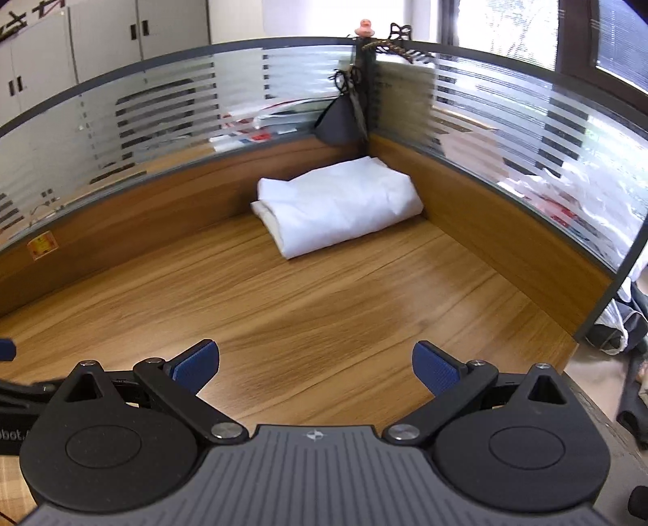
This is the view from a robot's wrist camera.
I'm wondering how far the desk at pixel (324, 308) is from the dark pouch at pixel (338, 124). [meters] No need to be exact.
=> 0.37 meters.
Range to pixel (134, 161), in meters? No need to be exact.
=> 0.40 meters.
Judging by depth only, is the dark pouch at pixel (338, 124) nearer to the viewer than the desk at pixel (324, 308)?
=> Nope.
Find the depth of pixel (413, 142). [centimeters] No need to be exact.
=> 49 centimeters.
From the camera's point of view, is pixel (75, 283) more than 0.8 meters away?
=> Nope.
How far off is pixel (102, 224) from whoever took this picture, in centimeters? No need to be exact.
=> 41 centimeters.
